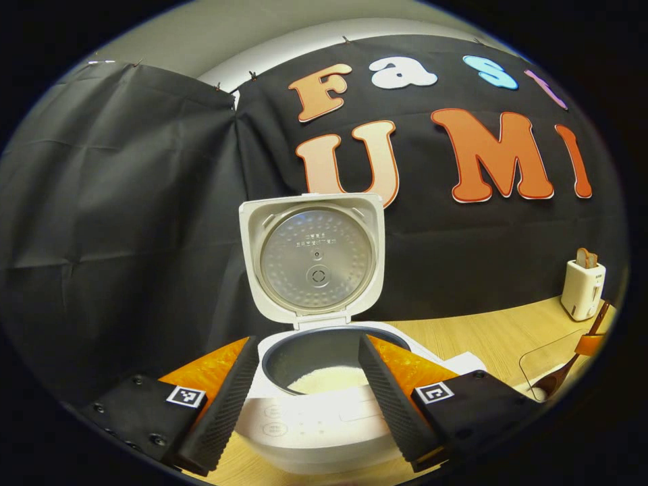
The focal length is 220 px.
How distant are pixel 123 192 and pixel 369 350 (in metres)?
0.710

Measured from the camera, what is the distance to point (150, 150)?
485 mm

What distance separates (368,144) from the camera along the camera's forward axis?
0.573m

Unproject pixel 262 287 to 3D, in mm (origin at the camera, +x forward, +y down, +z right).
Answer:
(352, 86, -105)

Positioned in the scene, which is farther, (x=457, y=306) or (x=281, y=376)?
(x=457, y=306)

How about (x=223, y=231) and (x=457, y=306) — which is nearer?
(x=457, y=306)

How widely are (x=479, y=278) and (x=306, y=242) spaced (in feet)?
1.695

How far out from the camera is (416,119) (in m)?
0.488

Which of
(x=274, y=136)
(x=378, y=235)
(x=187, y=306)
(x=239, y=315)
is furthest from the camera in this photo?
(x=274, y=136)

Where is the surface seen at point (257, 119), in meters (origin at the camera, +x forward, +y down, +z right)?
(0.804, -0.644, -0.286)

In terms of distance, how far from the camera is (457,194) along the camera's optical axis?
1.557 ft

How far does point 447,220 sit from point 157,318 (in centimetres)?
86.7

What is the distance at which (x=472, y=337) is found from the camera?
426 millimetres

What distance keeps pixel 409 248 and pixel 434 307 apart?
0.760 ft

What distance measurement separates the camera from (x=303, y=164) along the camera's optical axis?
28.11 inches

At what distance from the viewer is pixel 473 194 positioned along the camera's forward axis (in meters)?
0.451

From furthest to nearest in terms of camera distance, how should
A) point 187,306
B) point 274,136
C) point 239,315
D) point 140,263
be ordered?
point 274,136, point 239,315, point 187,306, point 140,263

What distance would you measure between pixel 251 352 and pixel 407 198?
0.551 meters

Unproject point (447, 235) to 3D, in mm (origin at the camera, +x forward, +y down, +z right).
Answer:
(515, -25, 336)

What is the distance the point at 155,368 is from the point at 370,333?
623 mm

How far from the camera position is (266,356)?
10.11 inches

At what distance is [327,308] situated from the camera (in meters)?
0.380

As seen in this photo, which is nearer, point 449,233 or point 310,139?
point 449,233
